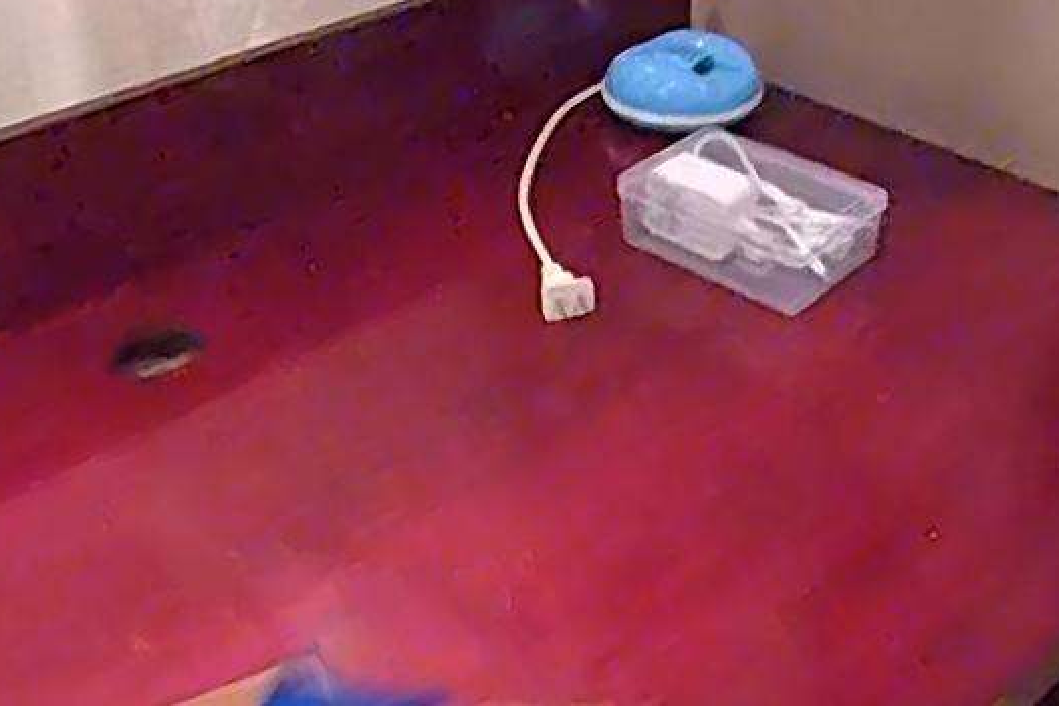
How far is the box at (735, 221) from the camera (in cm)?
70.6
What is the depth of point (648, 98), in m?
0.769
